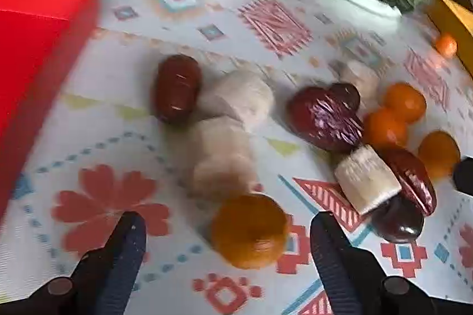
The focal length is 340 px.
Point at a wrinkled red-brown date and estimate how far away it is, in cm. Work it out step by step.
Pixel: (320, 118)
Opposite edges: (309, 142), (340, 99)
Size in pixels = √((340 - 309)² + (142 - 99)²) = 53 px
Actual size ≈ 3.2 cm
Distance from the camera = focal length · actual size / size in pixels = 340 · 3.2 / 53 = 20.5 cm
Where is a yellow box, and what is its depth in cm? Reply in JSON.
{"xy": [450, 18], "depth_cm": 44.5}
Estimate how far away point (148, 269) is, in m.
0.136
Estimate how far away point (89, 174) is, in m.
0.157
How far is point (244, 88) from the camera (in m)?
0.180
